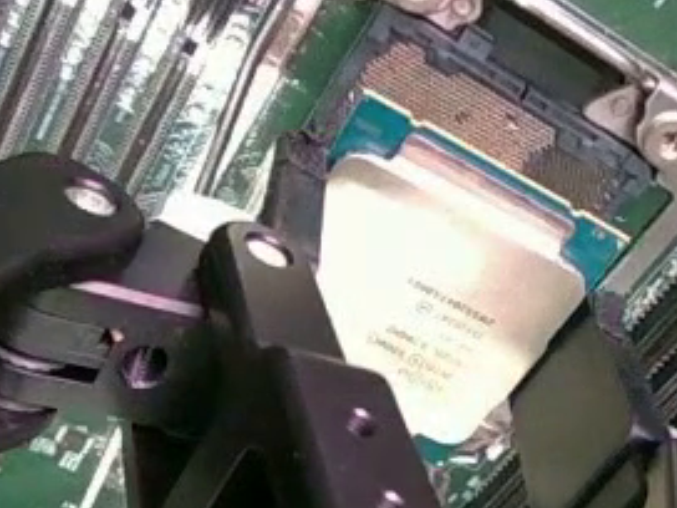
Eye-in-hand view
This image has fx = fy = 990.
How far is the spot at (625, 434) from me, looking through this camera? 12.4 centimetres.
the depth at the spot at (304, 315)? 10.2 centimetres.
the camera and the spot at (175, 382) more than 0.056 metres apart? Yes.
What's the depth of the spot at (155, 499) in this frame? 10.6 centimetres.
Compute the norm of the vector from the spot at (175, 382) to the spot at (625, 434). 5.8 centimetres.
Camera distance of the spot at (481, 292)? 14.7 centimetres.
